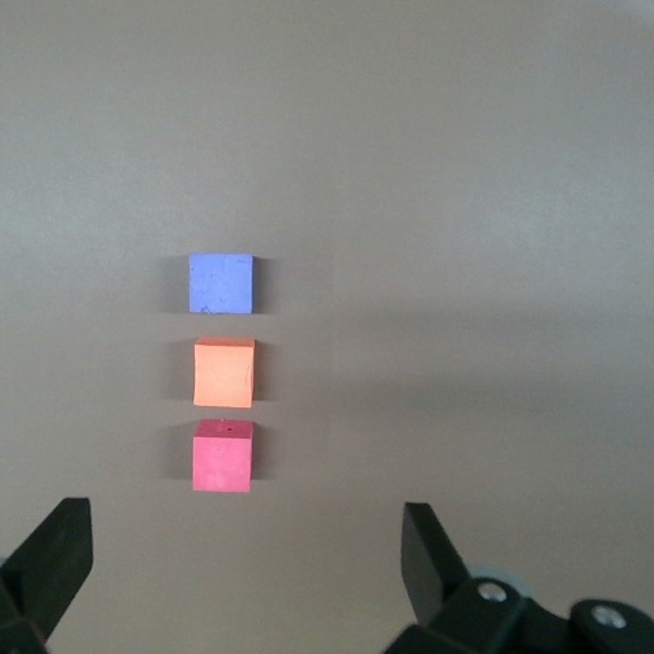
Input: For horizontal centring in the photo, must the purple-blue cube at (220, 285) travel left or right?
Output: right
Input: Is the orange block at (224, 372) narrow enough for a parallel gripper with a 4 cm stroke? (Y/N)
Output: N
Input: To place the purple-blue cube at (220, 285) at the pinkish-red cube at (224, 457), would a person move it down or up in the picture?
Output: down
